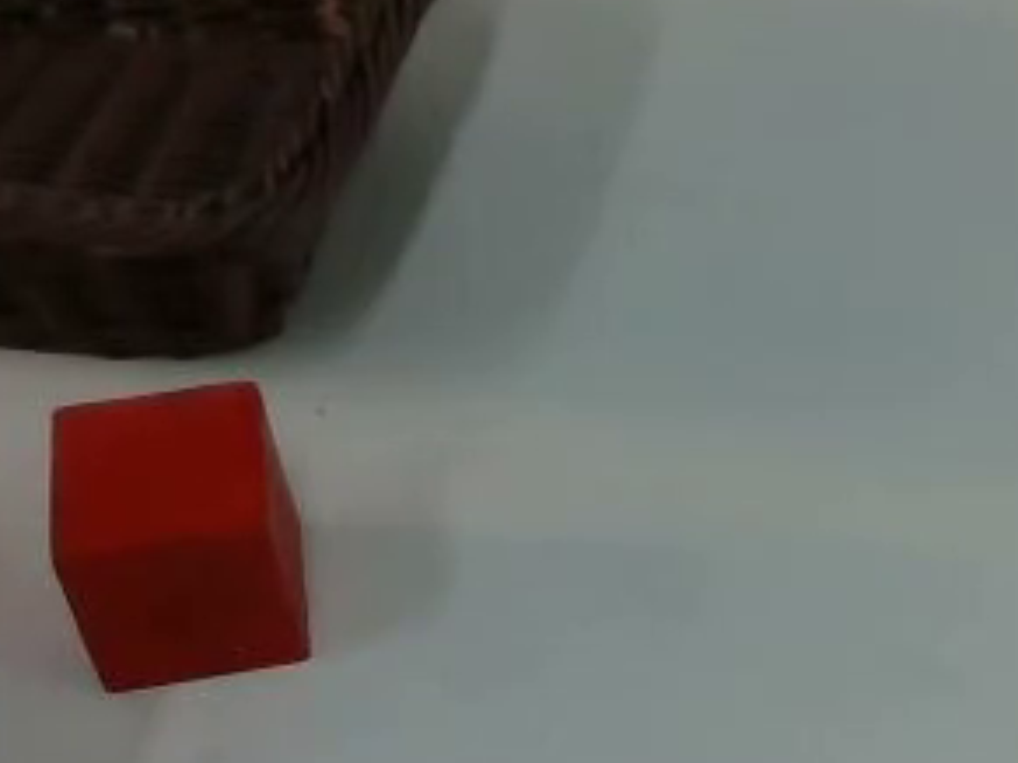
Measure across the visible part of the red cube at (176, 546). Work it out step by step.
True size ~ 6.6 cm
Edges: (153, 396), (197, 680)
Size in pixels = sqrt((197 - 153)**2 + (680 - 396)**2) = 287 px
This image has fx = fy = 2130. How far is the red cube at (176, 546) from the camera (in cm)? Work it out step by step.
Distance from the camera = focal length * true size / size in pixels = 2130 * 6.6 / 287 = 49.0 cm
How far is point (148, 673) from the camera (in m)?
0.50
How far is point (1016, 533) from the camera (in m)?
0.53
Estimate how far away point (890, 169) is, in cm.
63.0
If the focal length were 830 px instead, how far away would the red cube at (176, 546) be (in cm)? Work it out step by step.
Distance from the camera = focal length * true size / size in pixels = 830 * 6.6 / 287 = 19.1 cm
